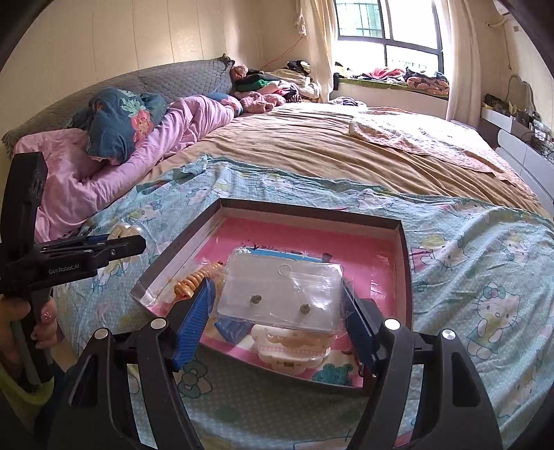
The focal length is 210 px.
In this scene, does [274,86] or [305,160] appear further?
[274,86]

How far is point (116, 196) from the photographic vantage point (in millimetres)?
516

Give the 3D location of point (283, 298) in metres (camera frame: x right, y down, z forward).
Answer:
(0.004, 0.035, 0.103)

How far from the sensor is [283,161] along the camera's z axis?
22.49 inches

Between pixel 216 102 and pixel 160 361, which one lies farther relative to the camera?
pixel 216 102

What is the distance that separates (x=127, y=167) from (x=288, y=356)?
0.703 m

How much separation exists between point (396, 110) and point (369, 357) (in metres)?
1.657

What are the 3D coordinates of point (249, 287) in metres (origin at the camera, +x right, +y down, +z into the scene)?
(-0.014, 0.032, 0.111)

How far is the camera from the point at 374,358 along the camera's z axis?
6.1 cm

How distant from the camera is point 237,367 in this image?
176 millimetres

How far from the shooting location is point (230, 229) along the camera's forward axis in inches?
13.78

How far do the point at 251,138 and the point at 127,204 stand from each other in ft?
1.756

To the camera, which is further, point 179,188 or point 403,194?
point 179,188

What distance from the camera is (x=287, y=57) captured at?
6.877 feet

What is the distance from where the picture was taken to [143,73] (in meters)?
1.063

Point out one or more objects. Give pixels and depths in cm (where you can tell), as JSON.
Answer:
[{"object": "clear earring bag", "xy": [280, 294]}, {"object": "orange spiral hair tie", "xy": [194, 280]}, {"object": "blue pillow", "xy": [121, 121], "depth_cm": 45.3}, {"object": "pink floor", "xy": [378, 265], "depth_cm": 25.5}]

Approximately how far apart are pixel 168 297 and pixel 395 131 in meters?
0.921

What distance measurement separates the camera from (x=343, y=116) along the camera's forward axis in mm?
1054
